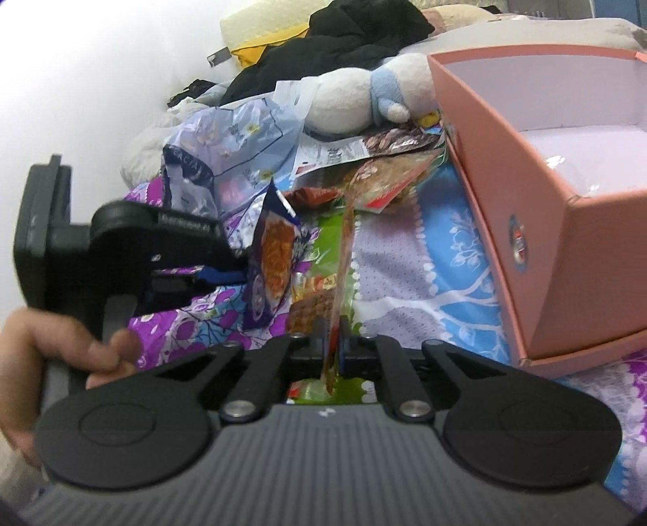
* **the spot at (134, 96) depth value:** 131 centimeters
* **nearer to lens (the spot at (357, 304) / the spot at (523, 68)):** the spot at (357, 304)
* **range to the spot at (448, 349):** 8 centimeters
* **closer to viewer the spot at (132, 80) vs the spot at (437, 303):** the spot at (437, 303)
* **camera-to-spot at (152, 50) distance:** 143 centimeters
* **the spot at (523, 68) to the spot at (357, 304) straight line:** 33 centimeters
